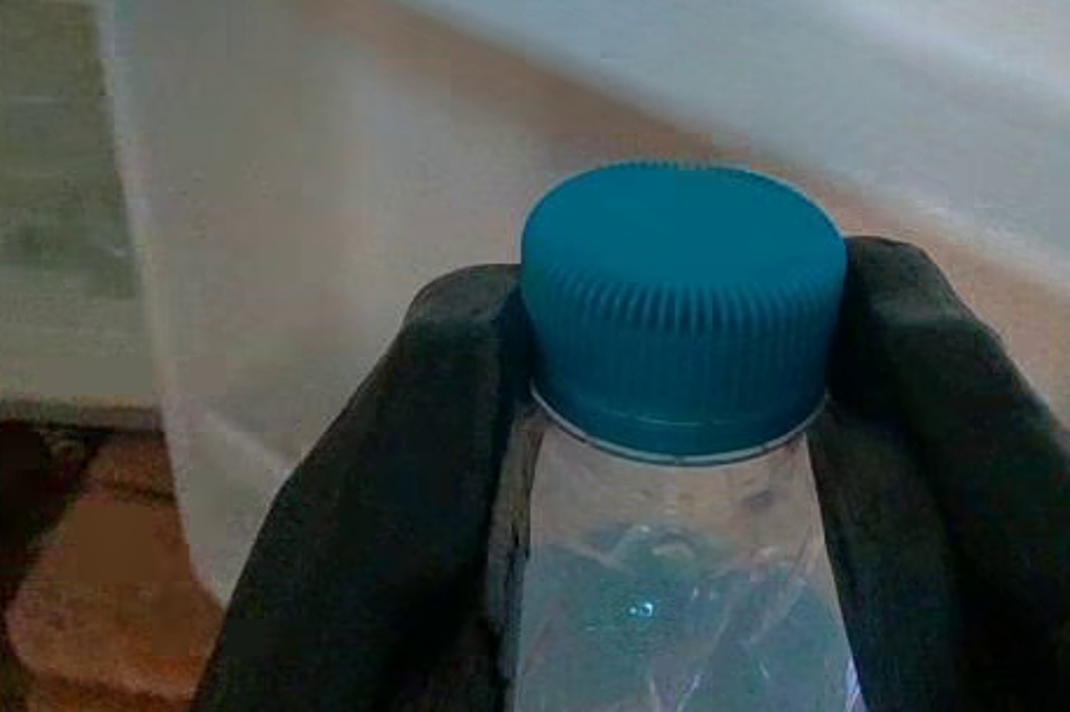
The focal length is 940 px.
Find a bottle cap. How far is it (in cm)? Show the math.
Position in the image: (678, 297)
Endpoints: (524, 302), (834, 323)
Span in the image = sqrt((834 - 524)^2 + (323 - 302)^2) = 311 px
True span: about 2.7 cm
Depth = focal length * true span / span in the image = 940 * 2.7 / 311 = 8.2 cm
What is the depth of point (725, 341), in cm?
7.5
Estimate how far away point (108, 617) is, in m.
0.55
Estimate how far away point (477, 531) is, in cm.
6.2
